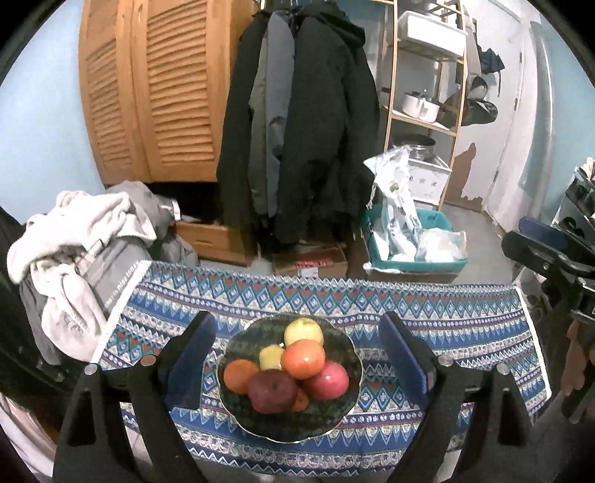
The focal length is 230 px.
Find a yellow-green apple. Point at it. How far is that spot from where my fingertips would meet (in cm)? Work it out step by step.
Where the fingertips would meet: at (295, 310), depth ~ 13.1 cm
Yellow-green apple: at (303, 331), depth ~ 36.1 cm
Forward = object depth - fingertip depth = 36.1 - 13.1 = 23.0 cm
Right of the fingertips ~ 1.3 cm
Down from the fingertips ~ 9.8 cm
Distance = sqrt(forward**2 + right**2 + down**2) = sqrt(23.0**2 + 1.3**2 + 9.8**2) = 25.0 cm
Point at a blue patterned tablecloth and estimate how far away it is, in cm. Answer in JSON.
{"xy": [446, 323], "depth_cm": 43.7}
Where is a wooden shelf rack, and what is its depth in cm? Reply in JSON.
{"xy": [461, 93], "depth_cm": 51.2}
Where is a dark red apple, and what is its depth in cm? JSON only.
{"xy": [272, 388], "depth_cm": 27.2}
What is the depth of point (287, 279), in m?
0.511
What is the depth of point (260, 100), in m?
0.482
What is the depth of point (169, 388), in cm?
6.1
